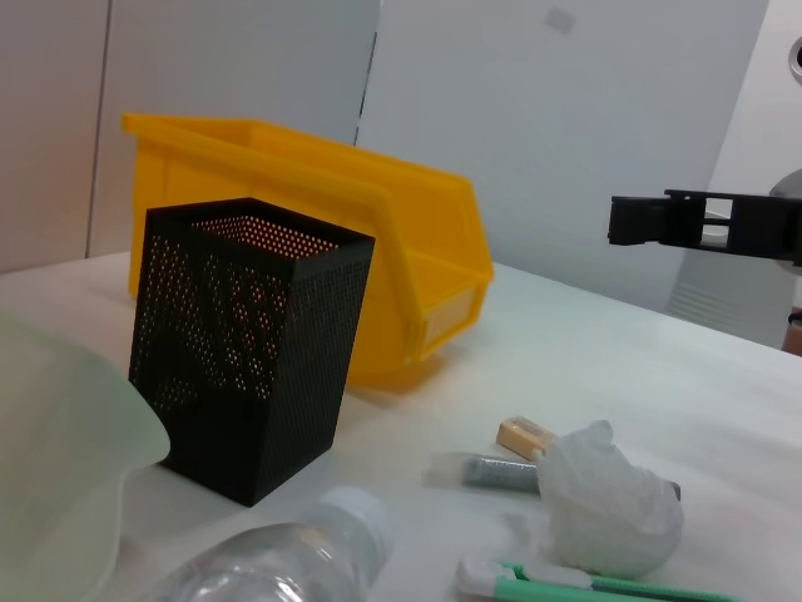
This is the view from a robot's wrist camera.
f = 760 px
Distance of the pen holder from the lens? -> 11.9 inches.
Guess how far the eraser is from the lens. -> 16.1 inches.
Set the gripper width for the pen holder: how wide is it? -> 3.8 inches.
